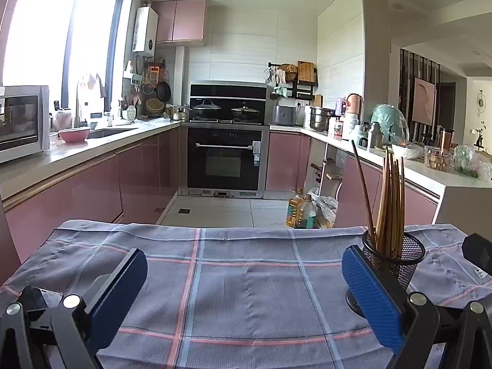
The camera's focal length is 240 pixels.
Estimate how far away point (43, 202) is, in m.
0.489
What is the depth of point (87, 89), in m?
1.182
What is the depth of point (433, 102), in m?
2.719
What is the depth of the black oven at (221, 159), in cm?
238.5
